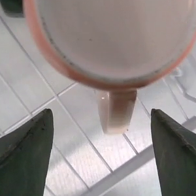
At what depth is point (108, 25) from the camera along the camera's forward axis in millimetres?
106

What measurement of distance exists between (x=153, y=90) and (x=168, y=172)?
153 mm

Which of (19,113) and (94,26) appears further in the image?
(19,113)

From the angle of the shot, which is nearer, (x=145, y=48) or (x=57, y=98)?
(x=145, y=48)

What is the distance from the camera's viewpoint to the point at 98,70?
109 millimetres

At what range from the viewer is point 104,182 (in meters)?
0.226

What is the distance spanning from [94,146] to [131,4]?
0.522 ft

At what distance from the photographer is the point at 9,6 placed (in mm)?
135

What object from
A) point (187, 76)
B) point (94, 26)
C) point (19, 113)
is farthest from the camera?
point (187, 76)

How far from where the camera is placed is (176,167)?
10.0 cm

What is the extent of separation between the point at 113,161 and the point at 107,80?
14.7 centimetres

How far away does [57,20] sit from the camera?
0.102 m

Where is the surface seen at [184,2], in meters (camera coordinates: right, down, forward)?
(0.038, -0.041, 0.107)

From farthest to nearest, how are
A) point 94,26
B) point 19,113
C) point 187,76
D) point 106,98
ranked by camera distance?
point 187,76, point 19,113, point 106,98, point 94,26

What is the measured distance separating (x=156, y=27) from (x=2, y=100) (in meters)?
0.160

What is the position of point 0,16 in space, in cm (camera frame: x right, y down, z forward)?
(-7.9, -6.6, 20.5)

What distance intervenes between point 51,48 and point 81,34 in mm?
14

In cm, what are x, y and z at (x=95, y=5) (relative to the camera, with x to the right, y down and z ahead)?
(-0.1, -3.8, 10.3)

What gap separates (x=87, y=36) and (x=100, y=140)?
0.489ft

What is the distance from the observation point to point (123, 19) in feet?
0.347

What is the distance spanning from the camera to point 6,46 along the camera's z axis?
21.3 cm

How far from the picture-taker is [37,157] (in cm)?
11.8

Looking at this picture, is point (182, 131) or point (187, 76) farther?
point (187, 76)
